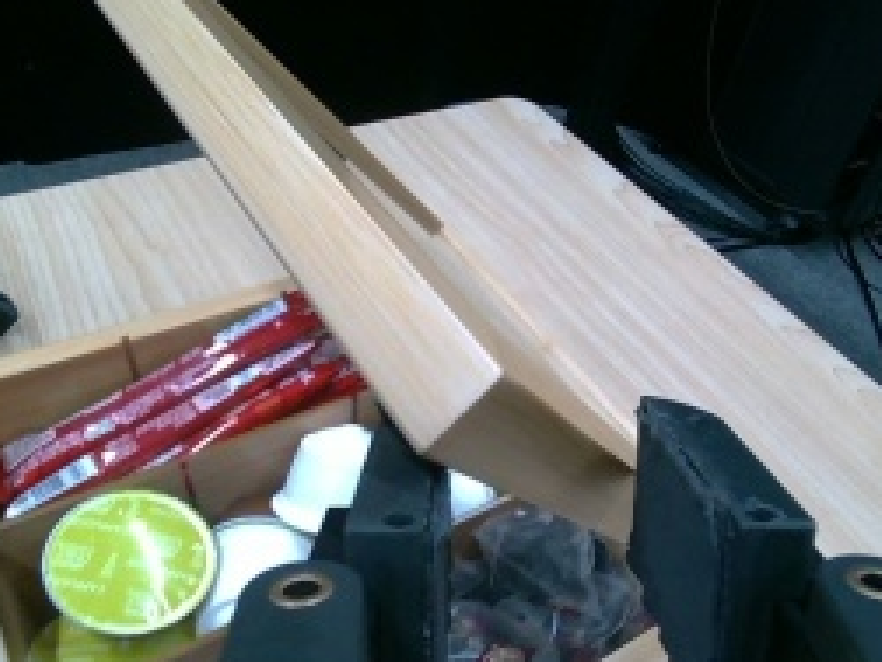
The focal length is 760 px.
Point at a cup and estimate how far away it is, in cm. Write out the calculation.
Location: (334, 450)
Edge pixels: (297, 529), (349, 426)
Size in the image = sqrt((349 - 297)**2 + (529 - 426)**2) = 115 px
Actual size ~ 4.3 cm
Distance from the camera = focal length * actual size / size in the image = 760 * 4.3 / 115 = 28.4 cm
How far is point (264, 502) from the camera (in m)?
0.305
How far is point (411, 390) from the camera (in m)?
0.083
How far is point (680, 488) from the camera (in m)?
0.083
